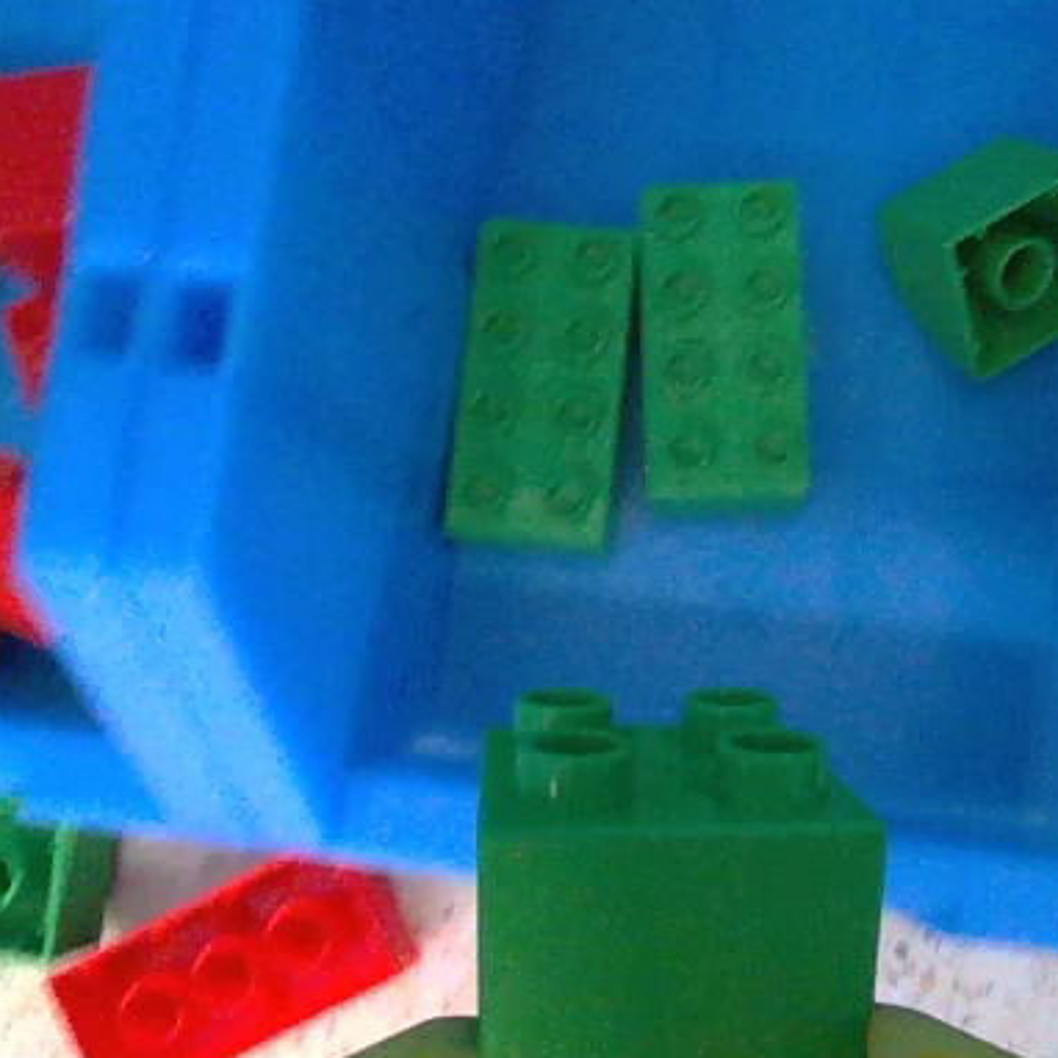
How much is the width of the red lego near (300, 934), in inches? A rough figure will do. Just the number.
1
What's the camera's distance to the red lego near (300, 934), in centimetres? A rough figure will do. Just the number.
21
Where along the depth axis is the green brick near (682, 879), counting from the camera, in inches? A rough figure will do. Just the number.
3
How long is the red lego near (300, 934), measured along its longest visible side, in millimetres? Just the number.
66
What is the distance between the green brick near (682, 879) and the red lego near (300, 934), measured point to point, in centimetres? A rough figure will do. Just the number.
15
